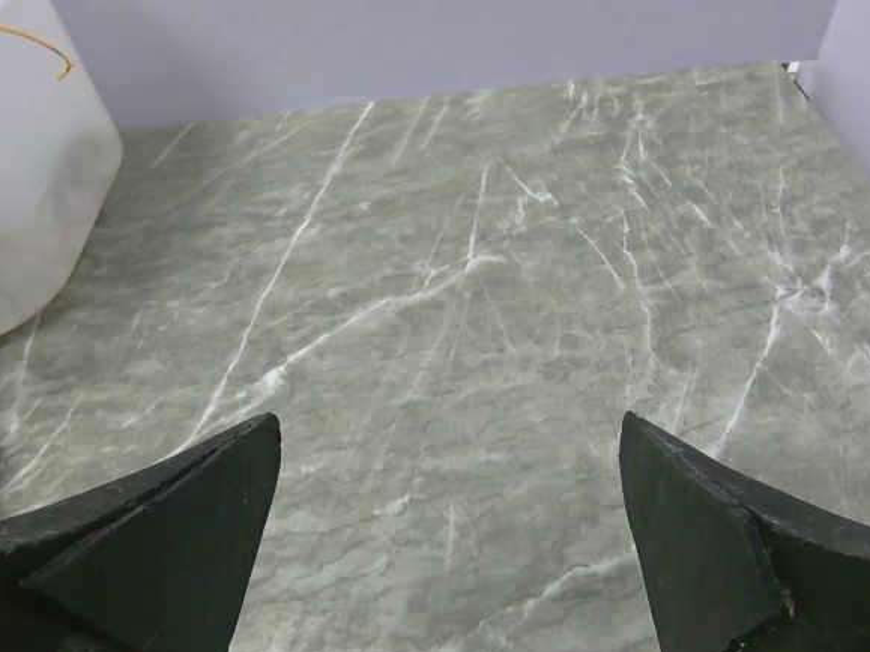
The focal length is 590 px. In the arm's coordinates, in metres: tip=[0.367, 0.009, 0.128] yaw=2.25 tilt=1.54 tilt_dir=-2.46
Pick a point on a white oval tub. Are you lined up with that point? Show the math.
White oval tub: at (20, 181)
Going straight down, the gripper lands at: (485, 582)
Gap right in the picture ≈ -0.243 m
Gap up in the picture ≈ 0.192 m
Picture right, in the arm's axes = (cos(yaw), sin(yaw)) = (cos(2.25), sin(2.25)) = (-0.628, 0.778)
Picture up, in the arm's axes = (-sin(yaw), cos(yaw)) = (-0.778, -0.628)
Move = gap right · picture right + gap up · picture up = -0.243 · (-0.628, 0.778) + 0.192 · (-0.778, -0.628) = (0.003, -0.310) m
New position = tip + move = (0.367, 0.009) + (0.003, -0.310) = (0.370, -0.301) m
Length of the move = √(0.003² + (-0.310)²) = 0.310 m
Lined up (within 0.02 m)? 0.310 ≥ 0.02, so no
